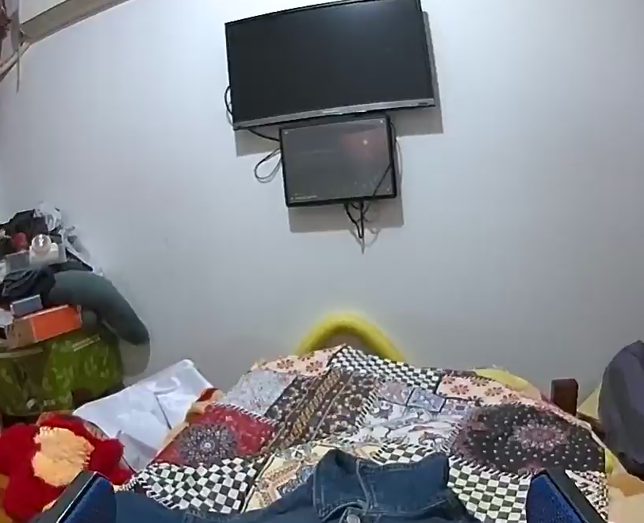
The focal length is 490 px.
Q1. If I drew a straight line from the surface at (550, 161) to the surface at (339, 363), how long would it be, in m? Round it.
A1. 1.1

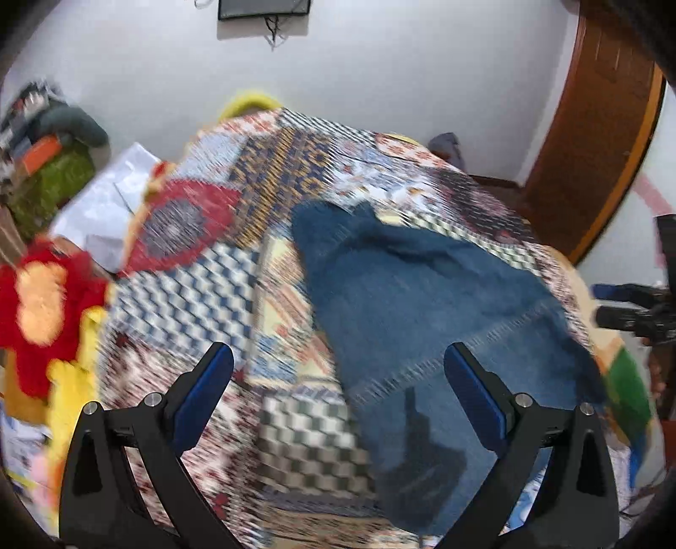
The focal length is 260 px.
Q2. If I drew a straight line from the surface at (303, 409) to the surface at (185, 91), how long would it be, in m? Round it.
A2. 1.4

